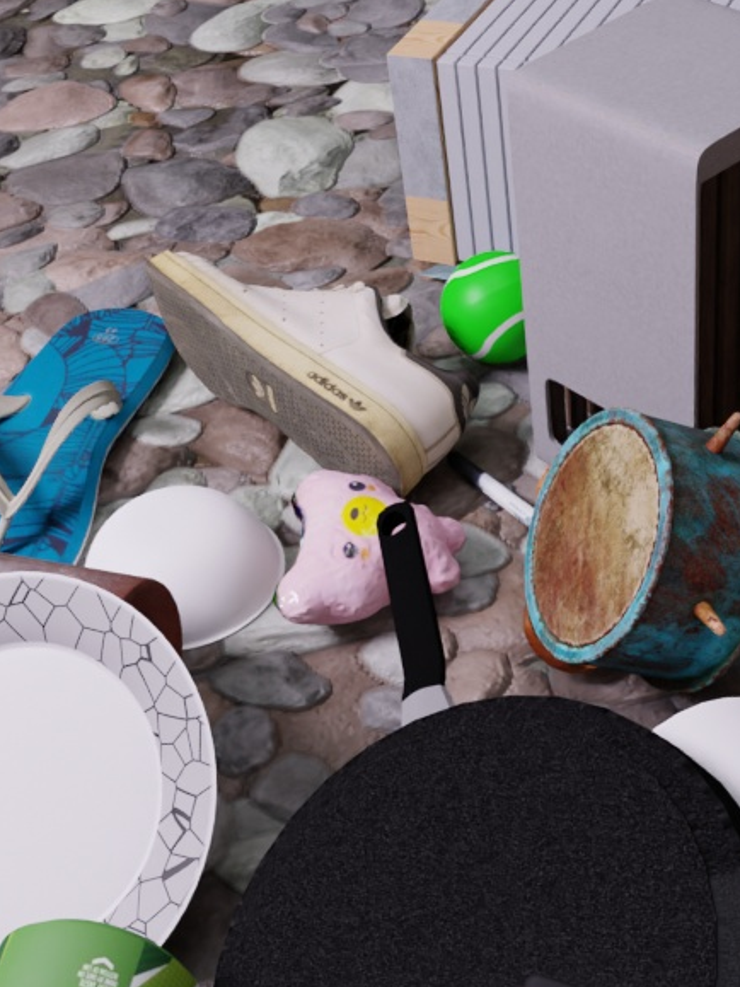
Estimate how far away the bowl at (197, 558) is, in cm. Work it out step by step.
Opposite edges: (123, 504), (259, 617)
True span across the line of sight ≈ 9.2 cm
Apparent span = √((259 - 123)² + (617 - 504)²) = 177 px
Focal length ≈ 1560 px
Distance from the camera = focal length × true span / apparent span = 1560 × 9.2 / 177 = 81.1 cm
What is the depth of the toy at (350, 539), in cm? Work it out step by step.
Opposite edges: (283, 576), (460, 576)
True span across the line of sight ≈ 8.9 cm
Apparent span = 460 - 283 = 177 px
Distance from the camera = focal length × true span / apparent span = 1560 × 8.9 / 177 = 78.4 cm
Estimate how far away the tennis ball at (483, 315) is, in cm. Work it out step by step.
Opposite edges: (490, 250), (490, 365)
True span across the line of sight ≈ 6.7 cm
Apparent span = 365 - 250 = 115 px
Distance from the camera = focal length × true span / apparent span = 1560 × 6.7 / 115 = 90.9 cm
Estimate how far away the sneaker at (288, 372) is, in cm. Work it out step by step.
Opposite edges: (155, 254), (453, 449)
True span across the line of sight ≈ 20.3 cm
Apparent span = √((453 - 155)² + (449 - 254)²) = 356 px
Distance from the camera = focal length × true span / apparent span = 1560 × 20.3 / 356 = 89.0 cm
